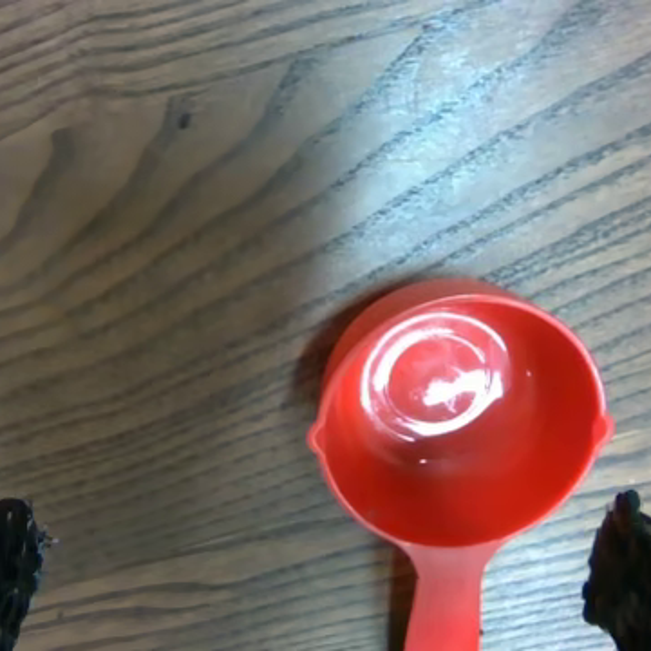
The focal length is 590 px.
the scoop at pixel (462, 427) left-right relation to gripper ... right
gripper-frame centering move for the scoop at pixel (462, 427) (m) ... right 0.038, down 0.022
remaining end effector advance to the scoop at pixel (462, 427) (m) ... 0.060
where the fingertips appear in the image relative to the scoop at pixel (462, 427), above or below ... below
